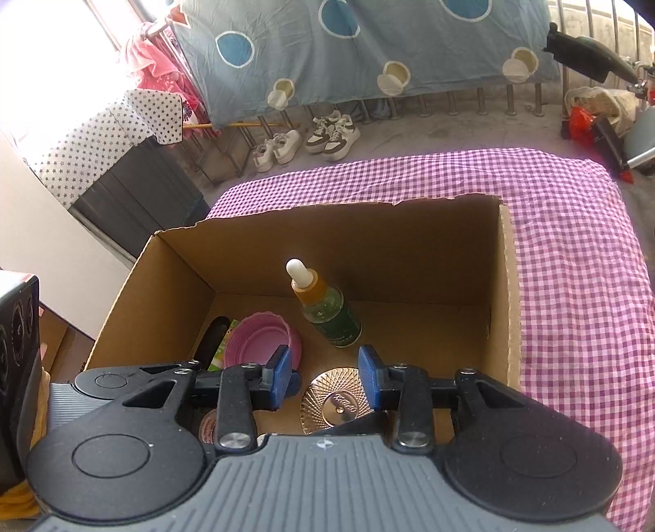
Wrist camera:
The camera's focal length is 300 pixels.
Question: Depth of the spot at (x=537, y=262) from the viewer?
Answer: Approximately 8.4 in

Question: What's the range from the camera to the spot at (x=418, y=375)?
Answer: Approximately 3.6 in

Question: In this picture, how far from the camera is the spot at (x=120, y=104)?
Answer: Approximately 31.0 in

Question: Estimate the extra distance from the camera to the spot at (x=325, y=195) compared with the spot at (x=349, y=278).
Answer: Approximately 5.5 in

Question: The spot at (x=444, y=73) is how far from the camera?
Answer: Approximately 38.2 in

